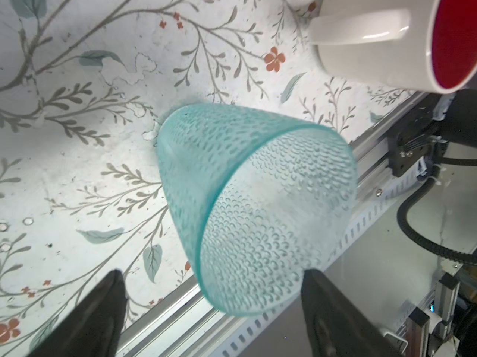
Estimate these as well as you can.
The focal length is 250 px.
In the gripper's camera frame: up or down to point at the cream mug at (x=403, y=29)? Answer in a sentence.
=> Head up to aim at the cream mug at (x=403, y=29).
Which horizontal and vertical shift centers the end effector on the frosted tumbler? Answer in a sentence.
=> The offset is 8mm to the right and 49mm up.
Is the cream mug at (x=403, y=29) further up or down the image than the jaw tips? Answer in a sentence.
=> The cream mug at (x=403, y=29) is further up in the image.
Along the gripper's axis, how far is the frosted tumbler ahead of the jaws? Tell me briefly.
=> About 11mm, forward only.
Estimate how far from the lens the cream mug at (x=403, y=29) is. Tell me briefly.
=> Close to 136mm.
